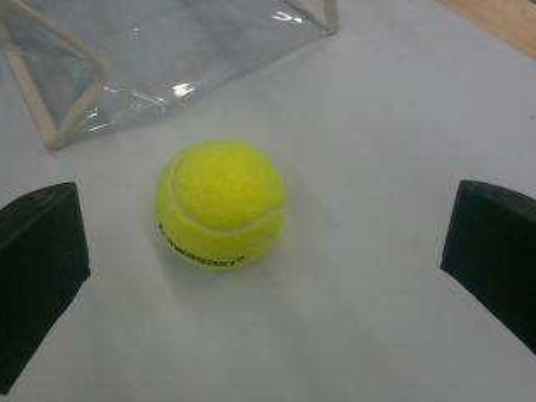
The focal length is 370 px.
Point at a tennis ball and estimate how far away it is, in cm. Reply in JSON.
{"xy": [220, 198], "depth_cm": 16.0}
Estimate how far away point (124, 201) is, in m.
0.23
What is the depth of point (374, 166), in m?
0.24
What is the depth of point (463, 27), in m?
0.30
